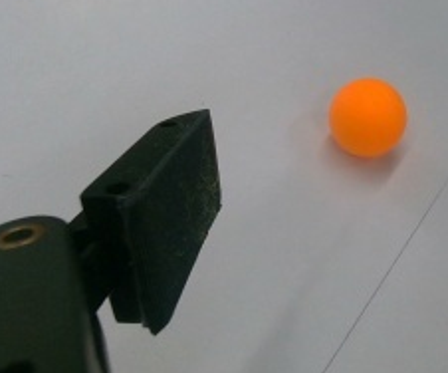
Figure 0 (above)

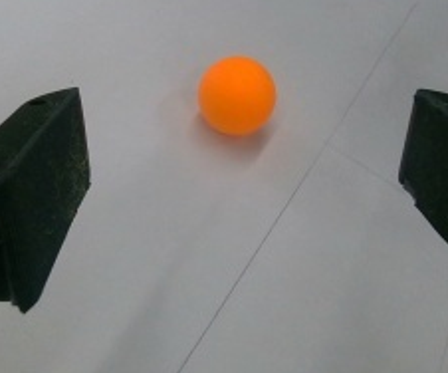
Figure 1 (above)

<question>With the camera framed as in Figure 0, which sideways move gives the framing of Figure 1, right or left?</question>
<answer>Right</answer>
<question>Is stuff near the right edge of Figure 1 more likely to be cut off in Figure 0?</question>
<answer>Yes</answer>
